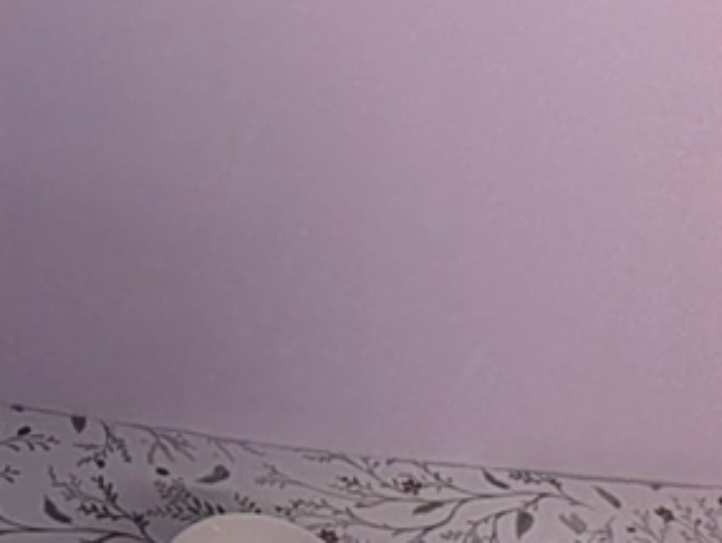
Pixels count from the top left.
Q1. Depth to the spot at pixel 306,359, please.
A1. 0.605 meters, roughly.

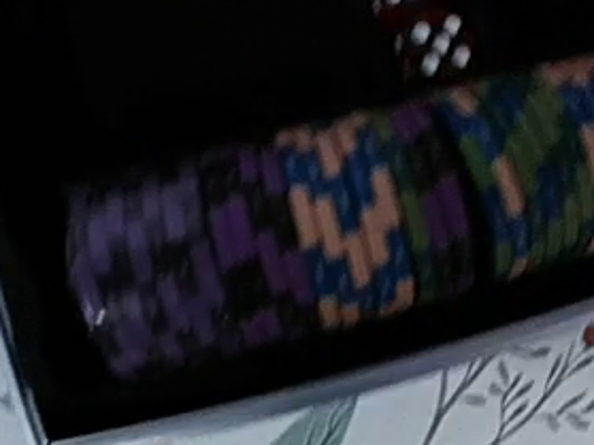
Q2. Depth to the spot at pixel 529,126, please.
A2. 0.123 meters, roughly.

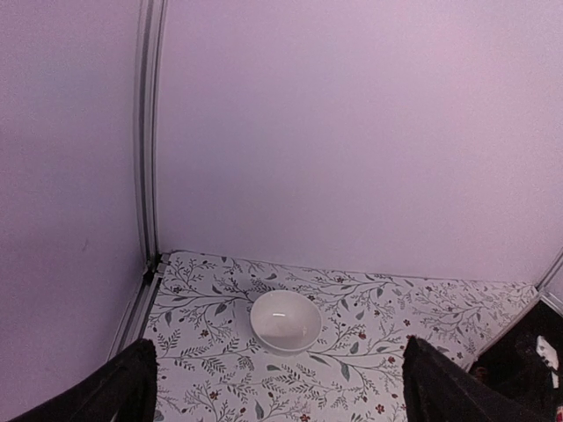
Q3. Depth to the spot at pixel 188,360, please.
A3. 0.414 meters, roughly.

